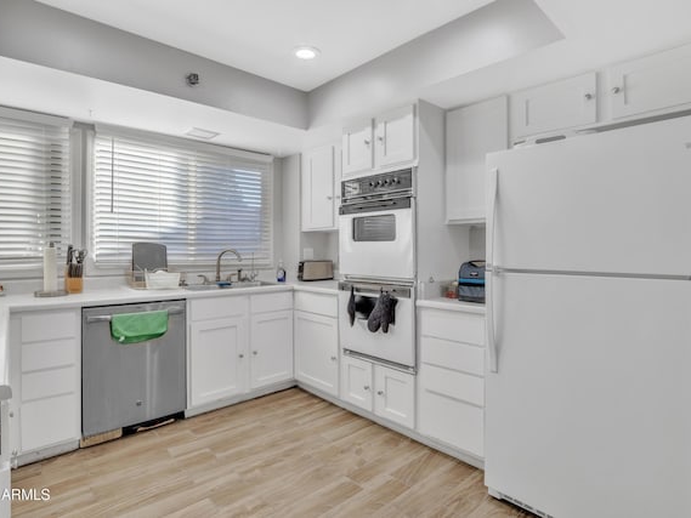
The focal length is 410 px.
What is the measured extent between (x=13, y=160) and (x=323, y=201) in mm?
2207

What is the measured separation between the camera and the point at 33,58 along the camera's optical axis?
6.92 ft

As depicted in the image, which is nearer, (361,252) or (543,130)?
(543,130)

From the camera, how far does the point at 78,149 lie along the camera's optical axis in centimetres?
305

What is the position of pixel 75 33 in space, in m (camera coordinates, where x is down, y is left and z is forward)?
(-1.21, 1.44, 2.22)

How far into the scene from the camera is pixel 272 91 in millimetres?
3066

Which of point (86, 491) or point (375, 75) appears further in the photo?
point (375, 75)

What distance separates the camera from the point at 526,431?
6.08 ft

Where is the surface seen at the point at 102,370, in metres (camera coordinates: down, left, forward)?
(0.70, 1.52, 2.59)

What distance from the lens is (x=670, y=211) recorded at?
1.48 metres

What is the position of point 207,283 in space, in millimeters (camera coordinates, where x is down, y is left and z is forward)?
(210, 1200, 3587)

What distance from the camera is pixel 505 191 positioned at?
1.93 m

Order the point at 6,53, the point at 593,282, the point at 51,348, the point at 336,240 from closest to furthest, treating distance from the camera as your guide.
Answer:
the point at 593,282 < the point at 6,53 < the point at 51,348 < the point at 336,240

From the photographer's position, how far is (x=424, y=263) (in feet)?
8.59

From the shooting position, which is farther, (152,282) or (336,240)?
(336,240)

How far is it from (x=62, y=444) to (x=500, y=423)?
2498 millimetres

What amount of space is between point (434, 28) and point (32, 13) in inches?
83.0

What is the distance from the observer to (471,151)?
2583 mm

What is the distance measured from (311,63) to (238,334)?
2.05 meters

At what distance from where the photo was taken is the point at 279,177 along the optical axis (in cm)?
423

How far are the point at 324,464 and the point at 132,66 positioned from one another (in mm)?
2561

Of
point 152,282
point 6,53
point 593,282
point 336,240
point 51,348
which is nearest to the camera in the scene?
point 593,282

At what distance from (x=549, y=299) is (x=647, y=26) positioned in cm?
121
